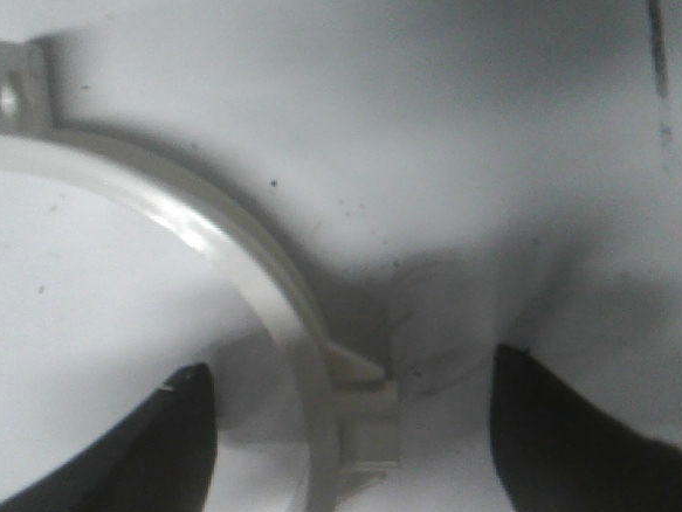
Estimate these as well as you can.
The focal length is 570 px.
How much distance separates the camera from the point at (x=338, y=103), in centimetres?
11.4 centimetres.
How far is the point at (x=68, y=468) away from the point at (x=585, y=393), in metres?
0.103 metres.
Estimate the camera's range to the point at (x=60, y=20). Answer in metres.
0.110 metres.
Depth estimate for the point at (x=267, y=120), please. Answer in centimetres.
11.4 centimetres.
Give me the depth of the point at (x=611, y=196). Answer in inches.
4.6 inches.
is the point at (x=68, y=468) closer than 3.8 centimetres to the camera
No.
